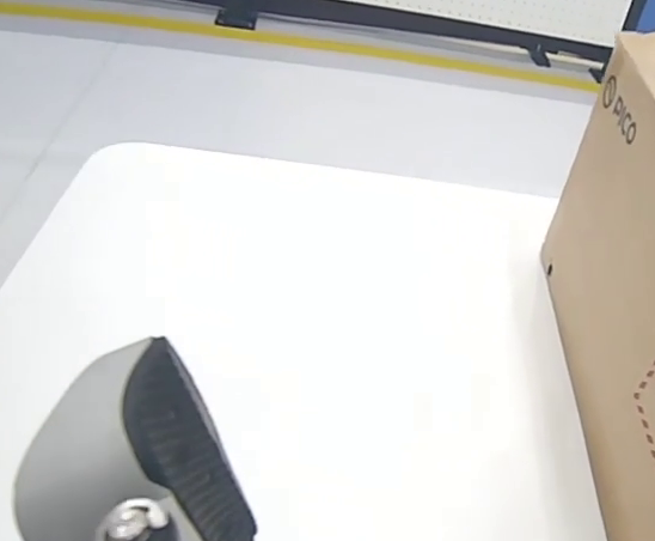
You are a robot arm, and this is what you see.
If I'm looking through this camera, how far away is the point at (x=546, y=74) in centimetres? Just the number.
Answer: 229
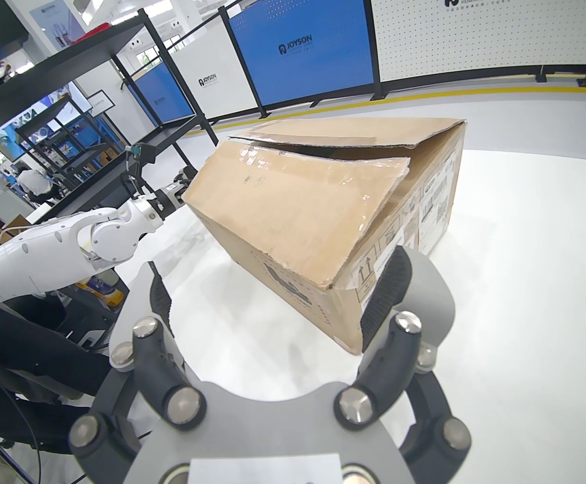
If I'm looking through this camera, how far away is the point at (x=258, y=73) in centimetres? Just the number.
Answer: 262
